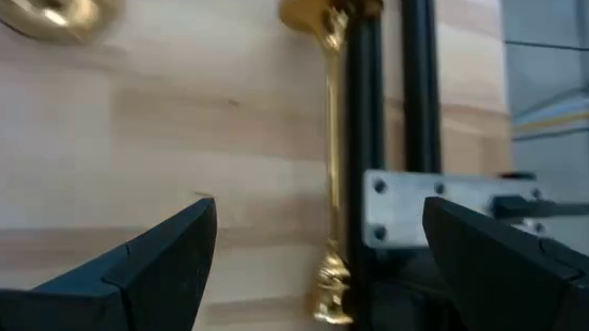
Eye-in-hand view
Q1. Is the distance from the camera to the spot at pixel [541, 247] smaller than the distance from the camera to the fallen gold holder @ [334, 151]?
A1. yes

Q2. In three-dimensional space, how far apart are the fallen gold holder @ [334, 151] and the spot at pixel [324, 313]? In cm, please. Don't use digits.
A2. ten centimetres

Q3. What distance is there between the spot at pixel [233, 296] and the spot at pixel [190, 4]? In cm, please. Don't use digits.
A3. eighteen centimetres

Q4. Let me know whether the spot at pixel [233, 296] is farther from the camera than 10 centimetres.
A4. yes

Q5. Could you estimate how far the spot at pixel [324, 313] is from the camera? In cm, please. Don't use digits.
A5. twenty-one centimetres

